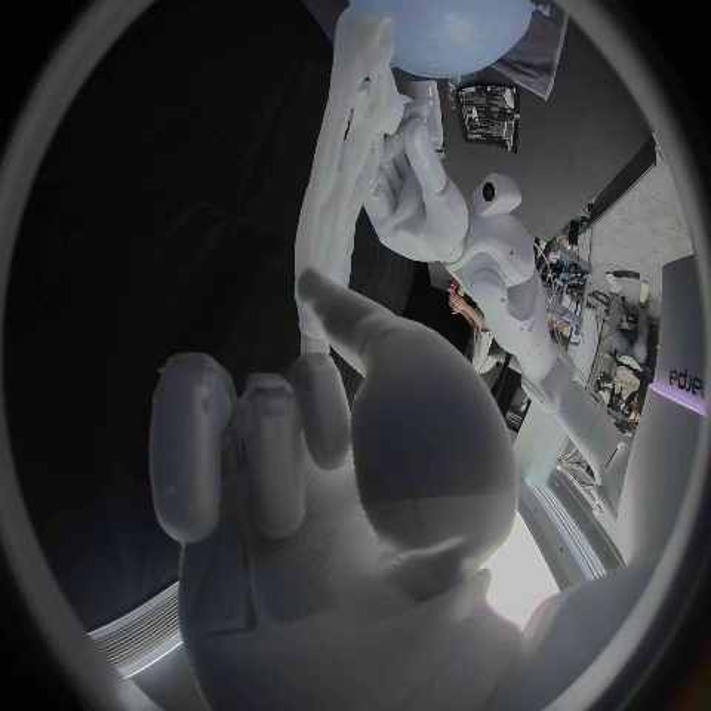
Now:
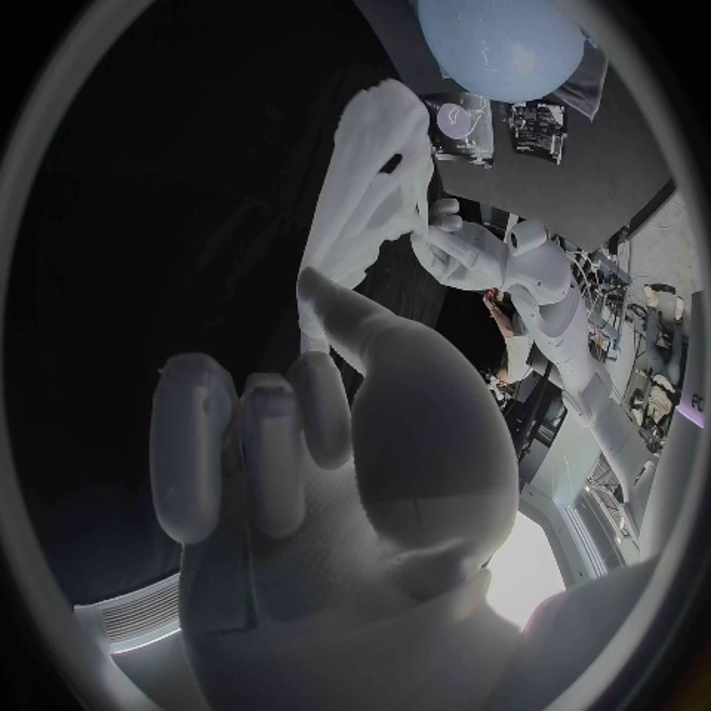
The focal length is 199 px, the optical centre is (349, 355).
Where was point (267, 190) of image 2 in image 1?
[212, 192]
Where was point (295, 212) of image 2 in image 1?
[242, 213]
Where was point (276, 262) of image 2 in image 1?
[222, 266]
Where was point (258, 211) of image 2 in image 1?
[202, 213]
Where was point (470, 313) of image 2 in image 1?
[433, 309]
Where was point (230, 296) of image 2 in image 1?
[176, 304]
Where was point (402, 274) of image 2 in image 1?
[361, 273]
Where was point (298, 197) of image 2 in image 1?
[245, 198]
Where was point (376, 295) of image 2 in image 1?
hidden
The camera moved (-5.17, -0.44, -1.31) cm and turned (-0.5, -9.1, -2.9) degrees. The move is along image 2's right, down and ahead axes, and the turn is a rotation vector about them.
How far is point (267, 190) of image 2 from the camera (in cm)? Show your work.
In image 1: (212, 192)
Lens distortion: too large to triangulate
Depth by eye ≈ 41.1 cm
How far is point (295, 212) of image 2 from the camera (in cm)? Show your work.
In image 1: (242, 213)
Lens distortion: too large to triangulate
Depth by eye ≈ 50.0 cm
